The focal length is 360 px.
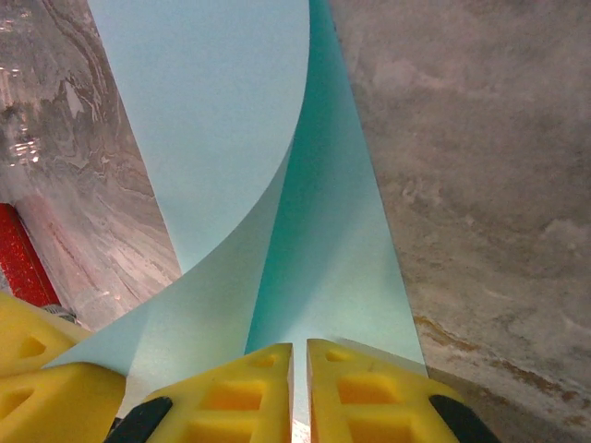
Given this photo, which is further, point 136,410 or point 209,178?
point 209,178

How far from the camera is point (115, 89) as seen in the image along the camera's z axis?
144 millimetres

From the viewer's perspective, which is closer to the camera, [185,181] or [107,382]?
[107,382]

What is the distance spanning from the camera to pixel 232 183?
0.109 metres

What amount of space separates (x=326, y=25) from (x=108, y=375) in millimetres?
89

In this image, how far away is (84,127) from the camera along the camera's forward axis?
0.187 meters

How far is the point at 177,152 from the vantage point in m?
0.125

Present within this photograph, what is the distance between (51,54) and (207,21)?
0.145m

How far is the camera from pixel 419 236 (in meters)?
0.069

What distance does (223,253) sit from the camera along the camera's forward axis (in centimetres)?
9.4

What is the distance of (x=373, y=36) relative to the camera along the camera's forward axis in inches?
2.48

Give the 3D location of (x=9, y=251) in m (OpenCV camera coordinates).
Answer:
(-0.367, 0.038, 0.456)

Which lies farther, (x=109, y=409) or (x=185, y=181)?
(x=185, y=181)

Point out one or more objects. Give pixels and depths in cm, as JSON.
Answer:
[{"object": "red stick", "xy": [20, 258], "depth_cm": 45.4}, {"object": "paper", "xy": [323, 232], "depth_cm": 8.7}]

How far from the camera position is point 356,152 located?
0.073 metres

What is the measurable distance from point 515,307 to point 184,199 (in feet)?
0.361

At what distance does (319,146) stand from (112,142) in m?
0.126

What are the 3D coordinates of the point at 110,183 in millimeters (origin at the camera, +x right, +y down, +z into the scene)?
(-97, -20, 186)
